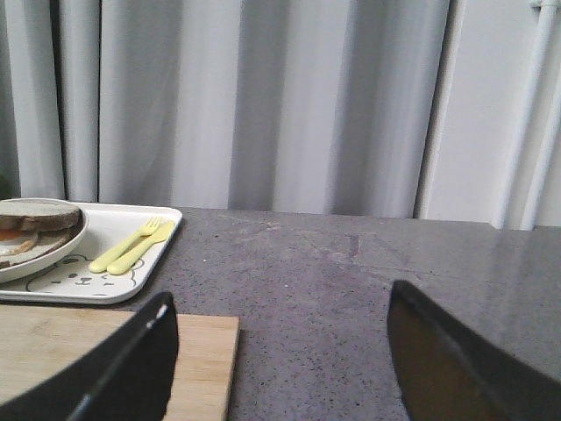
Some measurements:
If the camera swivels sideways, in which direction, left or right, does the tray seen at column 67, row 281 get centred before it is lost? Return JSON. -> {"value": "left"}
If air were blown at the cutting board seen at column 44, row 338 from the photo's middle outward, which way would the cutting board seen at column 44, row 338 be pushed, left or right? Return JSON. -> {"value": "left"}
